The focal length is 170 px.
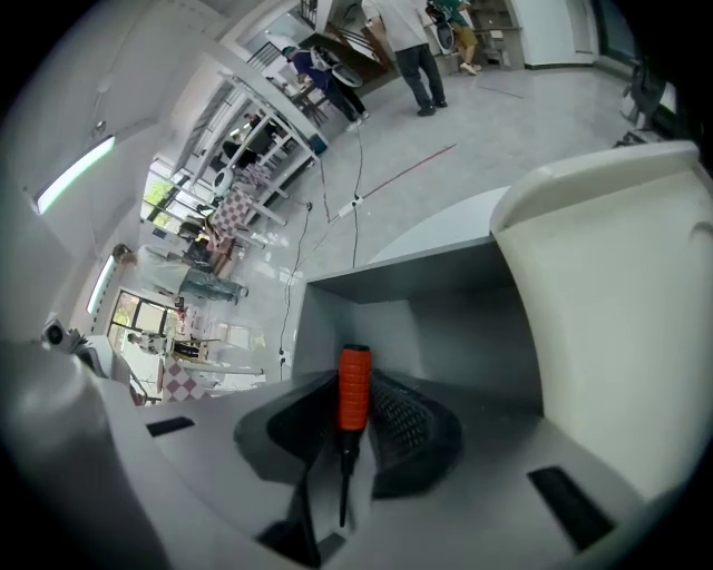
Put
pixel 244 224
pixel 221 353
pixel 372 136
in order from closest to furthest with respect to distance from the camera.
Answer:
1. pixel 372 136
2. pixel 221 353
3. pixel 244 224

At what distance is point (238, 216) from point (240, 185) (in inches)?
14.45

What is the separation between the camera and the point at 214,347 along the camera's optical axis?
2.281m

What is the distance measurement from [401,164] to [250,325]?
217.1 centimetres

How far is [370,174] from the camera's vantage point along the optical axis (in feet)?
4.287

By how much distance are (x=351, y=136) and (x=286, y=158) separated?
132.7 centimetres

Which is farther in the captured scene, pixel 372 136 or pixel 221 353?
pixel 221 353

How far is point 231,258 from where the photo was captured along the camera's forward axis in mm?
3031

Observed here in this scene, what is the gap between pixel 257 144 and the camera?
2.071 meters

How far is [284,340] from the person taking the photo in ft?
4.187

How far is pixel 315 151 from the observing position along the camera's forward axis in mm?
2221

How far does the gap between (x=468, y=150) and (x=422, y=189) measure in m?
0.477

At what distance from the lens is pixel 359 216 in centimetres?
120.4

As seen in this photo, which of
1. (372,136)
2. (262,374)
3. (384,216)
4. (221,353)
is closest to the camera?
(384,216)

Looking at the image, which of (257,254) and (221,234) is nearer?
(221,234)

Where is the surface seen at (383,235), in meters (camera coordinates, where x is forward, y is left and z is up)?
(1.021, -0.175, 0.331)

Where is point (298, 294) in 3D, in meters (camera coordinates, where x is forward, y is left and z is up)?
(1.343, 0.478, -0.053)

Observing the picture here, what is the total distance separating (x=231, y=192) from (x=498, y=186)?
2185 mm

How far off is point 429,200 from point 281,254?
4.959 feet

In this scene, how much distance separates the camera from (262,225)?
2486mm

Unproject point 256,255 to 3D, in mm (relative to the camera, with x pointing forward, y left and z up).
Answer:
(2179, 1416, 466)

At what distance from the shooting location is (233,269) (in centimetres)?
269.3

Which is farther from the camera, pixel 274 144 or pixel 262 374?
pixel 274 144
